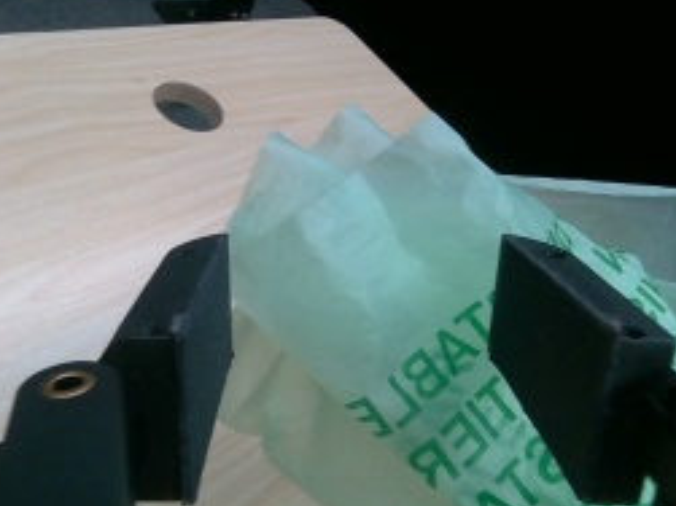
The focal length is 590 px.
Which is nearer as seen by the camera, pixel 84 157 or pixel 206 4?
pixel 84 157

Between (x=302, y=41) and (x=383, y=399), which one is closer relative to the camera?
(x=383, y=399)

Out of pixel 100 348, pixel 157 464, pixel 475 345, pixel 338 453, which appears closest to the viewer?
pixel 157 464

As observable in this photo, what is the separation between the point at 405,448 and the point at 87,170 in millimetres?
259

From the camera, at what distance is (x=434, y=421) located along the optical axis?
0.128 m

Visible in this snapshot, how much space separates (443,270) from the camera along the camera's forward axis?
141 millimetres

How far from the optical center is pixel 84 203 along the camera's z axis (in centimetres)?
30.8

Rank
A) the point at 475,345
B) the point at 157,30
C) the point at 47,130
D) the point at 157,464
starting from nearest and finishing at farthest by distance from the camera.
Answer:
the point at 157,464
the point at 475,345
the point at 47,130
the point at 157,30

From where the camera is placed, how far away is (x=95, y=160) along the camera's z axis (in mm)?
329

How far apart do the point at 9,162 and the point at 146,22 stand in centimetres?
144.2

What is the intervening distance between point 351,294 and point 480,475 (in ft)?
0.152

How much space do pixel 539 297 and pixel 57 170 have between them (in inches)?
11.50

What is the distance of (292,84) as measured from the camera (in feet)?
1.562

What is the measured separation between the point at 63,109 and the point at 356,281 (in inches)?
11.15

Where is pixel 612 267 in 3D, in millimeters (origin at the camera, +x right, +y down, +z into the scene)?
(71, 4, 154)

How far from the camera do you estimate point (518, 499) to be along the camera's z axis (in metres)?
0.122

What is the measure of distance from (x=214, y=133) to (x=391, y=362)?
298mm

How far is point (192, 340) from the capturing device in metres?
0.076

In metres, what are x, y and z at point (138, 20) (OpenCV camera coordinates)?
(-0.546, -0.638, 1.559)

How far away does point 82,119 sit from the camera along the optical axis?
34.3 centimetres

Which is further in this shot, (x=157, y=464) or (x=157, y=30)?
(x=157, y=30)

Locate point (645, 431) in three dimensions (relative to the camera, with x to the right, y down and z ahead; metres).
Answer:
(0.039, 0.023, 0.076)

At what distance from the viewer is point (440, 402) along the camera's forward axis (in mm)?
127
